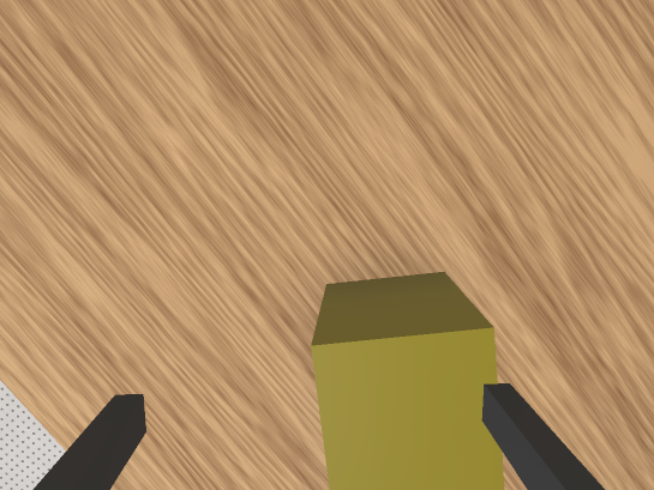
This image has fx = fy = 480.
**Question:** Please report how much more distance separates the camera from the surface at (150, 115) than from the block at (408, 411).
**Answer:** Around 75 millimetres

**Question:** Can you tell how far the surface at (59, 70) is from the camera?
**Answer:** Around 229 millimetres

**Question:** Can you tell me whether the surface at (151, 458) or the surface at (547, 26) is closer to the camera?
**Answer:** The surface at (547, 26)

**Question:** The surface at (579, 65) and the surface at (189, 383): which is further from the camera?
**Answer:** The surface at (189, 383)

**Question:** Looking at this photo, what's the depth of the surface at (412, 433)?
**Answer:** Around 156 millimetres

